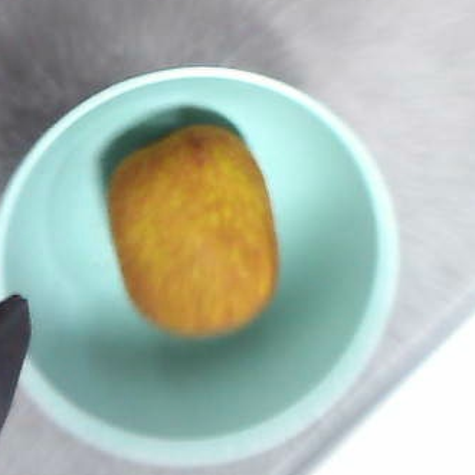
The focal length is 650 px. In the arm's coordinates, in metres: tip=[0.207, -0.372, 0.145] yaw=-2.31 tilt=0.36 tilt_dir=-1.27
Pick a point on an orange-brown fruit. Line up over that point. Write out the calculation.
Orange-brown fruit: at (193, 231)
Where the gripper would land: (226, 233)
Gap right in the picture ~ -0.010 m
Gap up in the picture ~ 0.002 m
Picture right, in the arm's axes = (cos(yaw), sin(yaw)) = (cos(-2.31), sin(-2.31)) = (-0.674, -0.739)
Picture up, in the arm's axes = (-sin(yaw), cos(yaw)) = (0.739, -0.674)
Move = gap right * picture right + gap up * picture up = -0.010 * (-0.674, -0.739) + 0.002 * (0.739, -0.674) = (0.008, 0.006) m
New position = tip + move = (0.207, -0.372) + (0.008, 0.006) = (0.215, -0.366) m
Length of the move = sqrt(0.008**2 + 0.006**2) = 0.010 m
Lined up already (within 0.02 m)? 0.010 < 0.02, so yes
